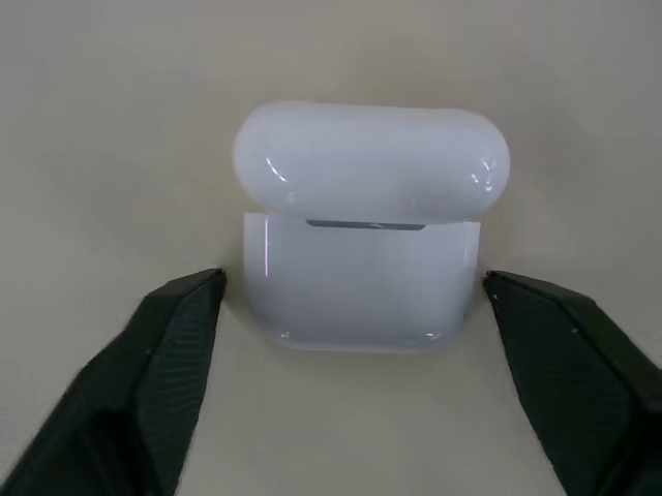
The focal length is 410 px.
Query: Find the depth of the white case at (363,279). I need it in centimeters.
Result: 8.7 centimeters
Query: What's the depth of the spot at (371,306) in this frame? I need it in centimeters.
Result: 8.8 centimeters
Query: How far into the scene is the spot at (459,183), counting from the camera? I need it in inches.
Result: 2.6 inches
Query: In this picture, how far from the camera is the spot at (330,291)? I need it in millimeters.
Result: 88 millimeters
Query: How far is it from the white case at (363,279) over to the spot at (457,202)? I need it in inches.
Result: 1.1 inches
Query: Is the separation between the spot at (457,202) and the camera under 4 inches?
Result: Yes
